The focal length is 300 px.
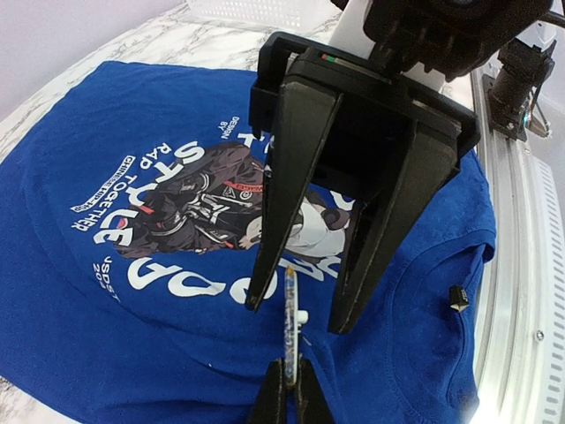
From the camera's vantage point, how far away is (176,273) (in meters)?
0.203

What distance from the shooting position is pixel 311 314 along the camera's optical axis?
7.53 inches

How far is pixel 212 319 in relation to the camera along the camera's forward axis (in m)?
0.183

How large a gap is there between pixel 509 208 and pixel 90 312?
0.416 metres

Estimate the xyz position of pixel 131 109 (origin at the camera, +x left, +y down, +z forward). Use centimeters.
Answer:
(19.9, -13.7, 32.5)

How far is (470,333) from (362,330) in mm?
83

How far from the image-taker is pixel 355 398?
163 millimetres

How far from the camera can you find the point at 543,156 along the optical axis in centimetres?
33.1

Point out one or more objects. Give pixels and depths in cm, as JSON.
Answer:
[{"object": "small black tag", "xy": [458, 298], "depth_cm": 18.4}, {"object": "round brooch", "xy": [290, 309], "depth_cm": 10.1}]

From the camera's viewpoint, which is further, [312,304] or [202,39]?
[202,39]

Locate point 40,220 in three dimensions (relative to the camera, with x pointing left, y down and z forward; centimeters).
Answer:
(24.6, 0.2, 22.6)

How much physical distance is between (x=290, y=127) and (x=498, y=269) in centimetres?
24.8

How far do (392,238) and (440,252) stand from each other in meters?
0.157

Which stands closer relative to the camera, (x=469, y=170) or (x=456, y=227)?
(x=456, y=227)

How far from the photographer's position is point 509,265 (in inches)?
9.07

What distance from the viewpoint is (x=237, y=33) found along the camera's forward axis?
472 mm

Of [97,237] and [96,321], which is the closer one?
[96,321]

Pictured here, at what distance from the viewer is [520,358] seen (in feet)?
0.591
